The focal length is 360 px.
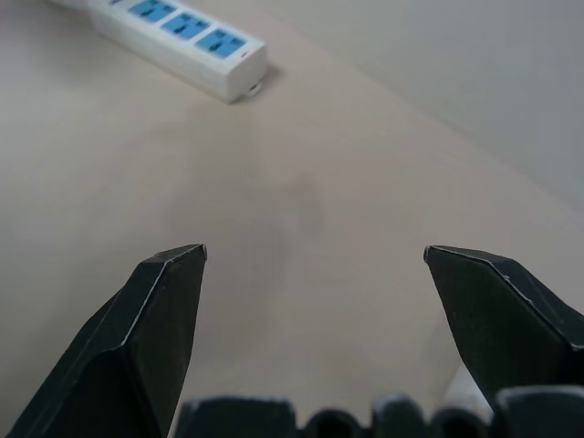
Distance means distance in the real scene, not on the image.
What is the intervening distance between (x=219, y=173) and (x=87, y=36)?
21.1 centimetres

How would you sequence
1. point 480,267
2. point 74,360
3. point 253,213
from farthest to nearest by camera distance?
point 253,213 → point 480,267 → point 74,360

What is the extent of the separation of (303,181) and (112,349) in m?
0.228

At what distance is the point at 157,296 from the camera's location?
0.069 m

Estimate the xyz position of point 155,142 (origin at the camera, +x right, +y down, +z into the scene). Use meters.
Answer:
(-0.103, -0.059, 0.280)

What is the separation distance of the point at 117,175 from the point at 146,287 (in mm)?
218

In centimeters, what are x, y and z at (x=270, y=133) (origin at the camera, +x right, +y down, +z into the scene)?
(-1.4, -7.1, 29.9)

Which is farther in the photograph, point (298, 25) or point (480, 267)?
point (298, 25)

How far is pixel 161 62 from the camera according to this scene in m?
0.323

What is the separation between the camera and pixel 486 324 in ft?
0.250

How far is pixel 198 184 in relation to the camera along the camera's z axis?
0.262 m

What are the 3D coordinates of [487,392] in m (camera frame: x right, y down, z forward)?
(0.043, 0.038, 0.077)

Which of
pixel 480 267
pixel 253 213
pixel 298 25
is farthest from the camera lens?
pixel 298 25

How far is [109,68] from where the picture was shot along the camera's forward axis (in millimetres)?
320

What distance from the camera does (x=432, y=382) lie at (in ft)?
0.657

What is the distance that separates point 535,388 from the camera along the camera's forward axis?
0.064m

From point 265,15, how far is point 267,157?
203 mm

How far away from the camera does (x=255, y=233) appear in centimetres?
24.7

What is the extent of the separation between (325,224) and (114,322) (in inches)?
8.02

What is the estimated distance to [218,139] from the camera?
289mm

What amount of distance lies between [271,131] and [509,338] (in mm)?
257

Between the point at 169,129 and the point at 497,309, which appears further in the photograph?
the point at 169,129

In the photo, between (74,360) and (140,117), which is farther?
(140,117)
